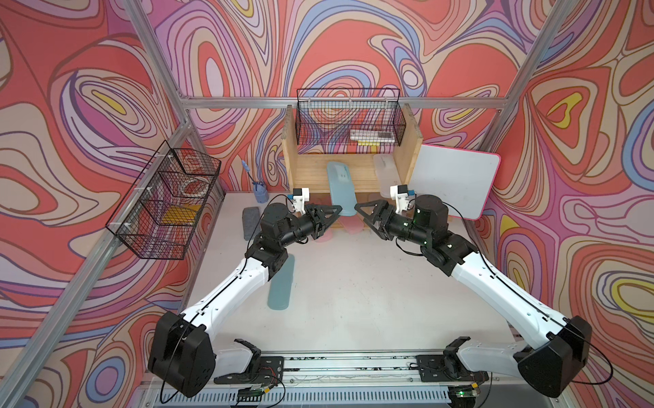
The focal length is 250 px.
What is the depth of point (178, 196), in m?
0.833
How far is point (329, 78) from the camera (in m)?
0.875
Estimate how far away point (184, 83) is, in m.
0.872
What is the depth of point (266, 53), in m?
0.817
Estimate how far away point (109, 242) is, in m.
0.599
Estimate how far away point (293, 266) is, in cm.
97.9
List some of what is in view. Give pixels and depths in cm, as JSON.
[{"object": "yellow item in side basket", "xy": [185, 214], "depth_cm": 72.6}, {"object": "black wire basket on shelf", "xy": [350, 116], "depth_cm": 98.2}, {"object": "black wire basket on frame", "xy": [156, 219], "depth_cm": 75.1}, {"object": "silver box in basket", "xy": [363, 136], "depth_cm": 83.3}, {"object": "blue pen cup", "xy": [261, 189], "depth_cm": 112.7}]
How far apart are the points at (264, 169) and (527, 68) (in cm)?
105.2
